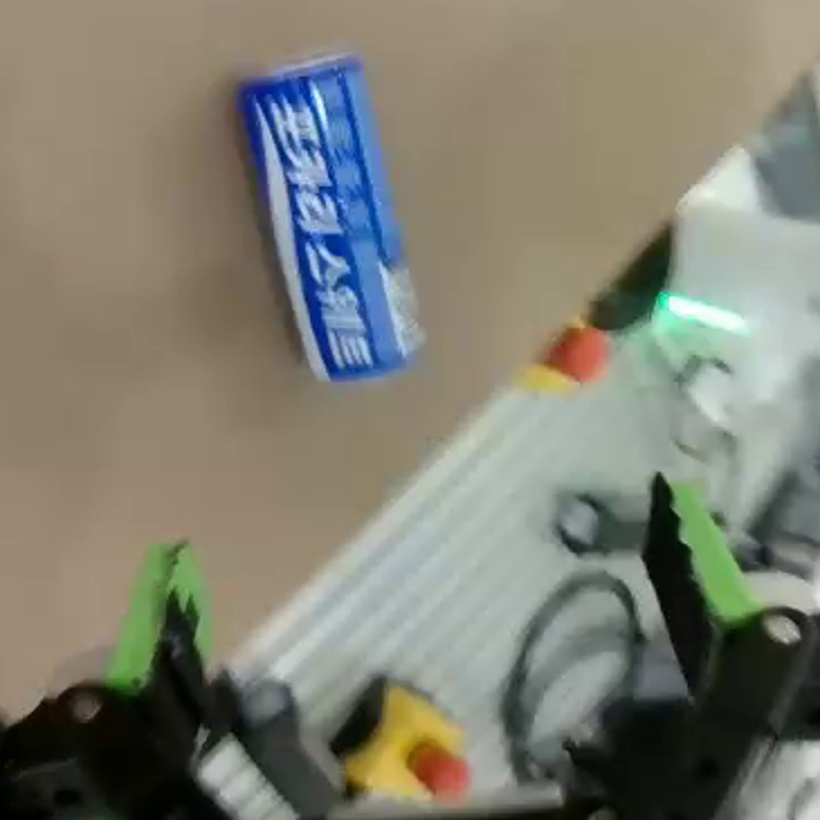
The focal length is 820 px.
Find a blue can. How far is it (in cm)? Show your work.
Location: (308, 111)
Endpoints: (297, 66), (367, 375)
Apparent size = √((367 - 297)² + (375 - 66)²) = 317 px
Physical size ≈ 13.0 cm
Distance = focal length · physical size / apparent size = 820 · 13.0 / 317 = 33.6 cm
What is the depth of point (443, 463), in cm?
61.5
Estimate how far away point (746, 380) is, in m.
0.71
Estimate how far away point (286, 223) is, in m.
0.33
